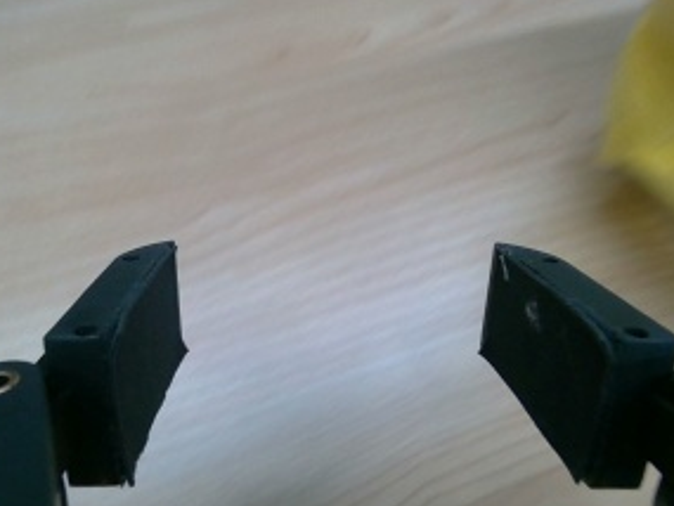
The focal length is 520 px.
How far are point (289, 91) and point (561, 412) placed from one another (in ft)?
0.620

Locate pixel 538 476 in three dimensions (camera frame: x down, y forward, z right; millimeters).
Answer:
(58, 138, 51)

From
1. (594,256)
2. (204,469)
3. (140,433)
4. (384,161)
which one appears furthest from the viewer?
(384,161)

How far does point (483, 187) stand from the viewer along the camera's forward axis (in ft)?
0.660

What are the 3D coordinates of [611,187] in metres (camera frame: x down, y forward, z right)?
(-0.025, 0.204, 0.102)

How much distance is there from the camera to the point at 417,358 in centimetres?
15.7

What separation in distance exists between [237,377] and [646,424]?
0.342 ft

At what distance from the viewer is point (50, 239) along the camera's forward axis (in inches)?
6.91

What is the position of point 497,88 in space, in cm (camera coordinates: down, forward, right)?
(-7.4, 24.0, 7.2)

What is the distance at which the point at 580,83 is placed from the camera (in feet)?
0.802

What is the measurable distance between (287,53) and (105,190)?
0.116m

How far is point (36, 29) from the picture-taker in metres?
0.260

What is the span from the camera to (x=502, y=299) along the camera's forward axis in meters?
0.101

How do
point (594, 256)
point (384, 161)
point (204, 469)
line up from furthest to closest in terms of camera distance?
point (384, 161) → point (594, 256) → point (204, 469)

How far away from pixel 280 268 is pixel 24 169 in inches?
4.61

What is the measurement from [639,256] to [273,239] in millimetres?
125

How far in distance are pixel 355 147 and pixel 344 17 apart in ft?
0.337

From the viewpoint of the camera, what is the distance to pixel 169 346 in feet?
0.308

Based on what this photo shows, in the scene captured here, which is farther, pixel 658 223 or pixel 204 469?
pixel 658 223

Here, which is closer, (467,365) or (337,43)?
(467,365)

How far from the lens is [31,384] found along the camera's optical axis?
0.062 meters

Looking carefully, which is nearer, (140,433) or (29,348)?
(140,433)

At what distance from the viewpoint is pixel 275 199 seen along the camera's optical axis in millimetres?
193
